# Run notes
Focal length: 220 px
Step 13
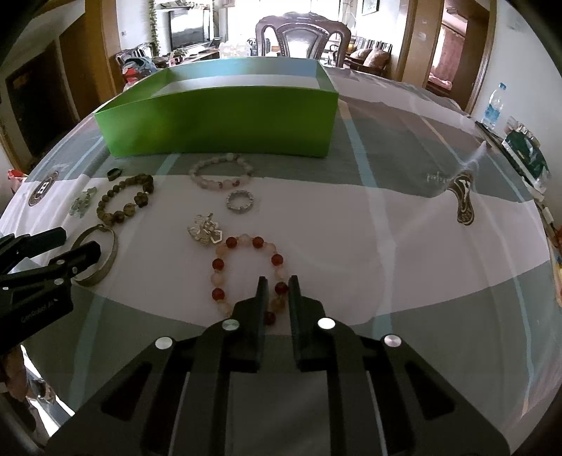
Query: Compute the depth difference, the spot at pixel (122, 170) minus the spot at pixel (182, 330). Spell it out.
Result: nine centimetres
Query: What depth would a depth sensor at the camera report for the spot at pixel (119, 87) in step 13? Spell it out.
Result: one hundred ninety-five centimetres
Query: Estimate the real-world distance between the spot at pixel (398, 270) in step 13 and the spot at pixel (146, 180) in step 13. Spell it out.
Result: twenty-four centimetres
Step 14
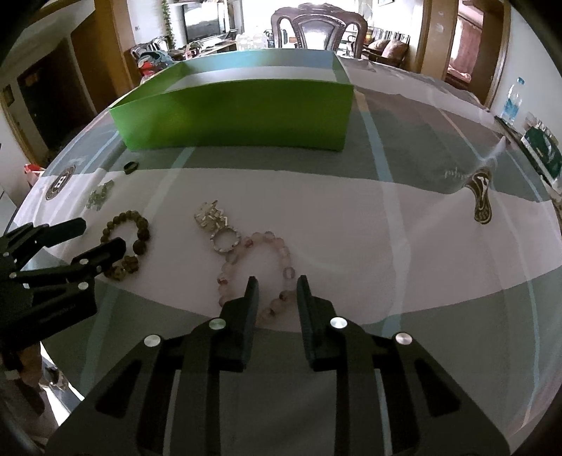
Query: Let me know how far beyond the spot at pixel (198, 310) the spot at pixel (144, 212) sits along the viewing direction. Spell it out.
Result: five centimetres
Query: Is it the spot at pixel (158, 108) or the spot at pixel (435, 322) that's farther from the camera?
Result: the spot at pixel (158, 108)
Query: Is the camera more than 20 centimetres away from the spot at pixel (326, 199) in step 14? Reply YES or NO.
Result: NO
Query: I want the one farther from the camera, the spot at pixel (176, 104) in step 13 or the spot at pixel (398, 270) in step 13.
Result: the spot at pixel (176, 104) in step 13
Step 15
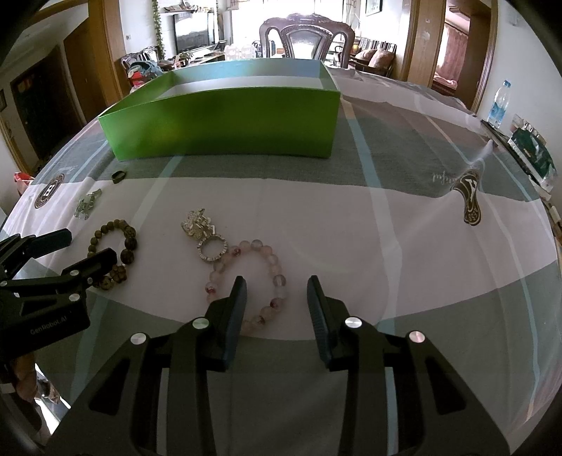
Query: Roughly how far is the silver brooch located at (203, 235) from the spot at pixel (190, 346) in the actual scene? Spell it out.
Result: ten centimetres
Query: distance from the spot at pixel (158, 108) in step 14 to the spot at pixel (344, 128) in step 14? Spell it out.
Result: nineteen centimetres
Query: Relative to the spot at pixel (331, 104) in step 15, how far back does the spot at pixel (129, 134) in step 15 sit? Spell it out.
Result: three centimetres
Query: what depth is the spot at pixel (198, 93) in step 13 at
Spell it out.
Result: sixteen centimetres
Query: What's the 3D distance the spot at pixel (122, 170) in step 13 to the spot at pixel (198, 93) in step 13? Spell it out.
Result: thirteen centimetres
